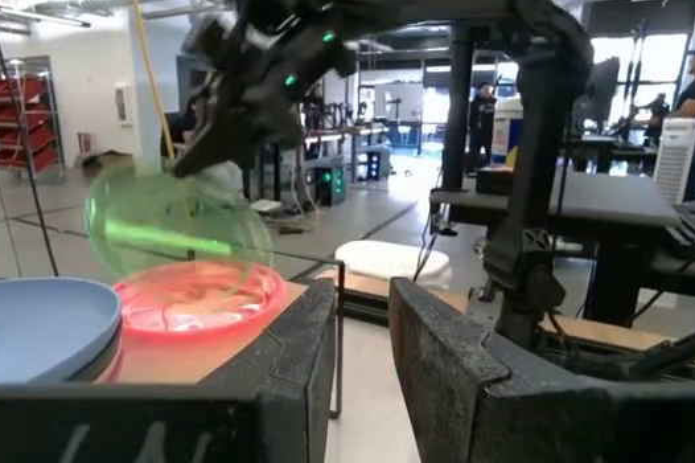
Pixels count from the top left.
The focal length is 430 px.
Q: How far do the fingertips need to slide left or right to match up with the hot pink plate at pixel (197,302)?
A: Left 13.2 cm.
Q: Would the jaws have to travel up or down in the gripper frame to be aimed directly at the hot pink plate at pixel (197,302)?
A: Down.
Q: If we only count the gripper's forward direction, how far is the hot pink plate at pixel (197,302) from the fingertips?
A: 25.9 cm.
